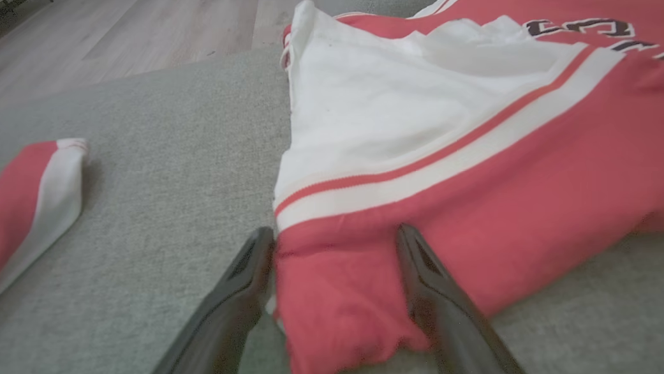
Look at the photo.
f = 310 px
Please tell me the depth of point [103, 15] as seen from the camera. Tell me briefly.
Point [103, 15] has a depth from the camera of 1.672 metres.
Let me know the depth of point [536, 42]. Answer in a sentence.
In this image, the depth of point [536, 42] is roughly 0.144 metres.
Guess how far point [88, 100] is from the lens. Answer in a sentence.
The distance between the camera and point [88, 100] comes out to 0.224 metres.
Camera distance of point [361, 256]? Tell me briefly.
The camera sees point [361, 256] at a depth of 0.095 metres.
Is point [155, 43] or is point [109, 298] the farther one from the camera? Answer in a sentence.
Depth comparison of point [155, 43] and point [109, 298]: the farther is point [155, 43].
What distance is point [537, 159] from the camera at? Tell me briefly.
Measured from the camera, point [537, 159] is 0.103 metres away.
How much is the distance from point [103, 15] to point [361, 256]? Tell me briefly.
As the crow flies, point [103, 15] to point [361, 256] is 2.202 metres.
